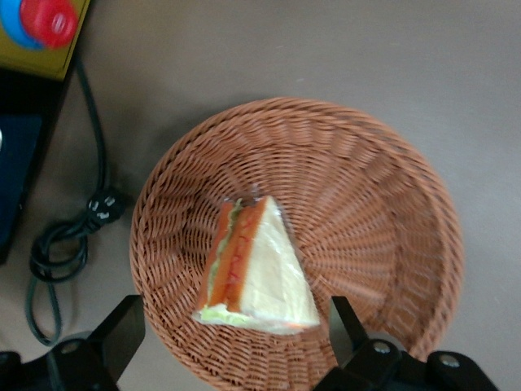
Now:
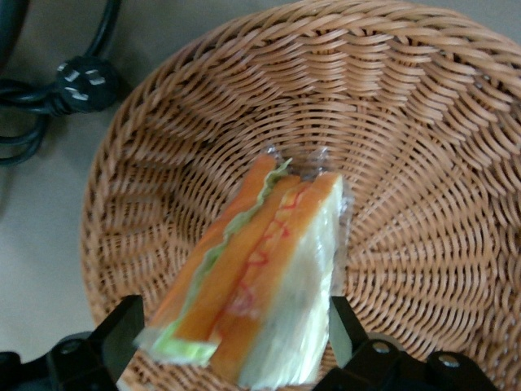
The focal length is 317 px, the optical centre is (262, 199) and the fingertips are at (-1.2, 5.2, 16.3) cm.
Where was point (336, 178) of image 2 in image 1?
[267, 200]
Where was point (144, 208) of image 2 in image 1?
[169, 264]
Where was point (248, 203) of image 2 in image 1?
[224, 233]
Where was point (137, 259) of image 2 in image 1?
[178, 299]
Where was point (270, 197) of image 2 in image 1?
[236, 225]
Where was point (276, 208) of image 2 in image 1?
[240, 230]
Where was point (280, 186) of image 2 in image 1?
[241, 216]
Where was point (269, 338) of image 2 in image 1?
[251, 290]
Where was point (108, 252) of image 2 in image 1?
[159, 300]
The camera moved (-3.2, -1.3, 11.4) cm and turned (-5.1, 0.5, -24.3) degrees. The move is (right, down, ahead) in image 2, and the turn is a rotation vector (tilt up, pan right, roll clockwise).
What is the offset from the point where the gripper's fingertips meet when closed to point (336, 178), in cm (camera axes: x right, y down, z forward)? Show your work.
Match in image 1: (267, 200)
Lens distortion: small
With the camera's turn undone = (267, 200) rotated by (5.1, -0.5, 24.3) degrees = (269, 174)
Parallax in x = 269 - 336 = -67 px
Pixels from centre = 269 - 262 = 7 px
Depth = (focal length * move right - pixels from centre * move ahead) / parallax = (317 * (-3.2) - 7 * 11.4) / (-67) = (-1014.4 - 79.8) / (-67) = -1094.2 / (-67) = 16.3 cm
Right of the camera = (x - centre x) * depth / focal length = (336 - 262) * 16.3 / 317 = 3.8 cm
Down from the camera = (y - centre y) * depth / focal length = (178 - 199) * 16.3 / 317 = -1.1 cm
From the fingertips = (right, down, depth) - fingertips = (3.8, -1.1, 16.3) - (-1.2, 5.2, 16.3) = (5.0, -6.3, 0.0) cm
Between the fingers? no
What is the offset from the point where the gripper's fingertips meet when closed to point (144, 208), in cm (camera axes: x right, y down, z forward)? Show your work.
Match in image 1: (169, 264)
Lens distortion: small
With the camera's turn undone = (169, 264) rotated by (5.1, -0.5, 24.3) degrees = (154, 192)
Parallax in y = 192 - 208 = -16 px
Pixels from centre = 192 - 199 = -7 px
Depth = (focal length * move down - pixels from centre * move ahead) / parallax = (317 * (-1.3) - (-7) * 11.4) / (-16) = (-412.1 - (-79.8)) / (-16) = -332.3 / (-16) = 20.8 cm
Right of the camera = (x - centre x) * depth / focal length = (144 - 262) * 20.8 / 317 = -7.7 cm
Down from the camera = (y - centre y) * depth / focal length = (208 - 199) * 20.8 / 317 = 0.6 cm
From the fingertips = (right, down, depth) - fingertips = (-7.7, 0.6, 20.8) - (-1.2, 5.2, 16.3) = (-6.5, -4.6, 4.5) cm
Between the fingers? no
